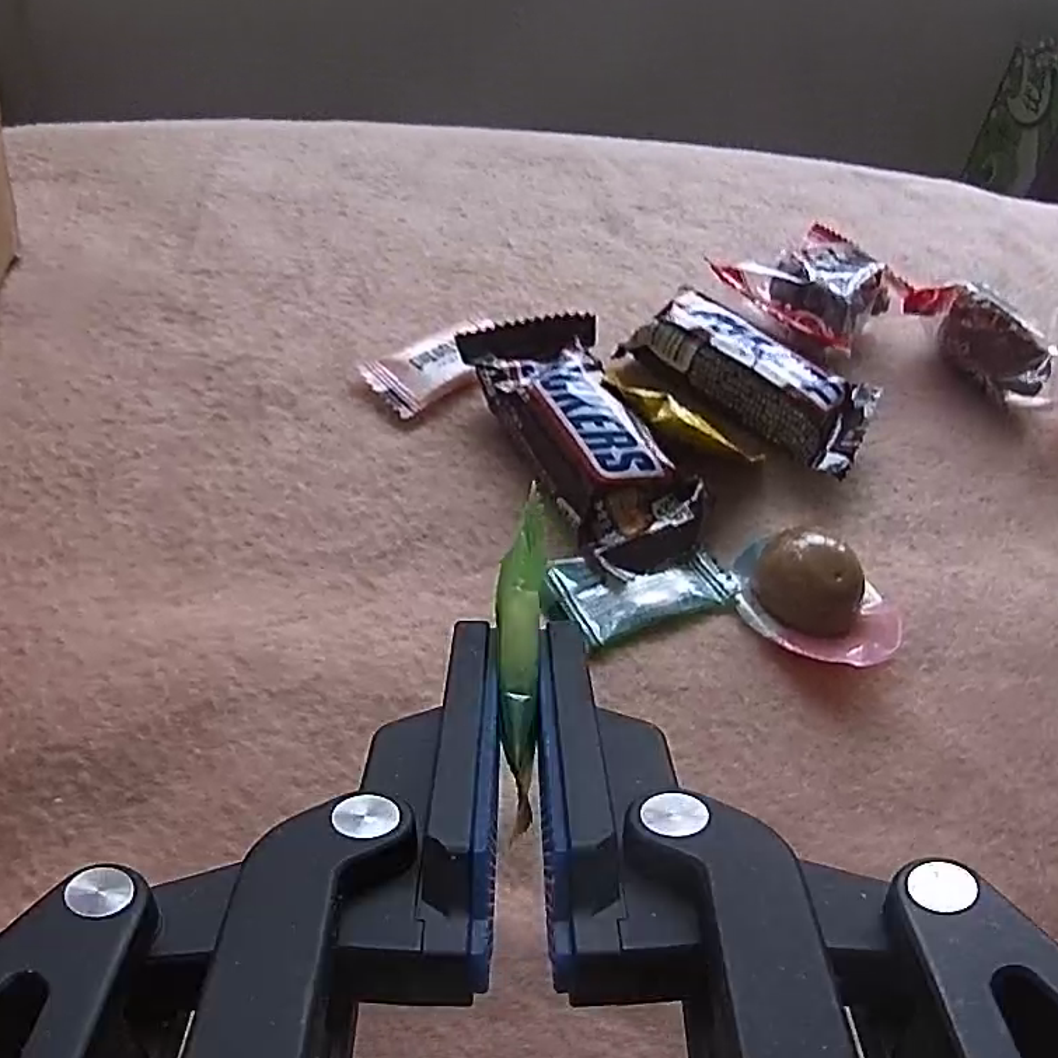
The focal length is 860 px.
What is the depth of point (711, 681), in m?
0.185
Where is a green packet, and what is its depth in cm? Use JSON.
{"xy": [606, 608], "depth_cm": 19.2}
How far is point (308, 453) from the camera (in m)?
0.217
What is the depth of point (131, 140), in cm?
31.3
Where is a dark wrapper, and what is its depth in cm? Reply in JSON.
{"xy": [730, 362], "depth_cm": 24.4}
